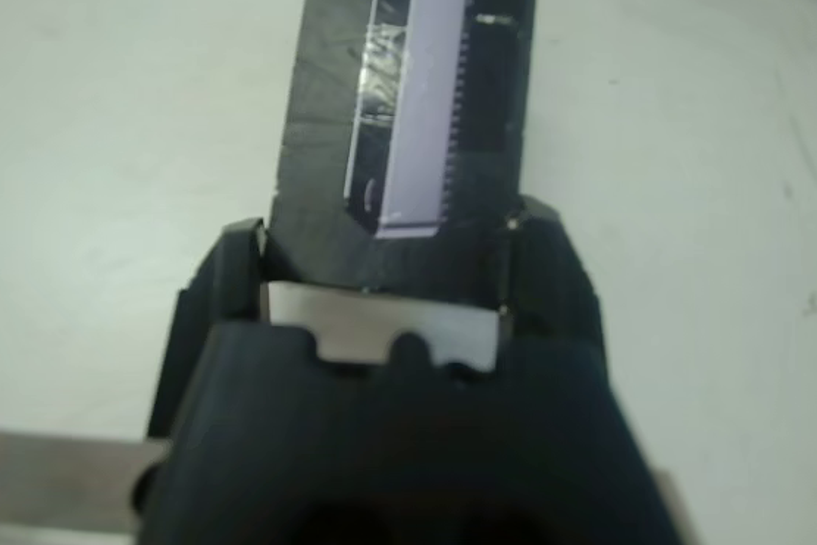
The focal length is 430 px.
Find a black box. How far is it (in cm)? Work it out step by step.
Position in the image: (396, 200)
Edge pixels: (294, 74), (524, 104)
Apparent span = sqrt((524 - 294)**2 + (104 - 74)**2) = 232 px
True span ~ 6.0 cm
Distance = focal length * true span / apparent span = 430 * 6.0 / 232 = 11.1 cm
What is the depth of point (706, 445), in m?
0.151
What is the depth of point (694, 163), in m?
0.190
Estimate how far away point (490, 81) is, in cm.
11.0
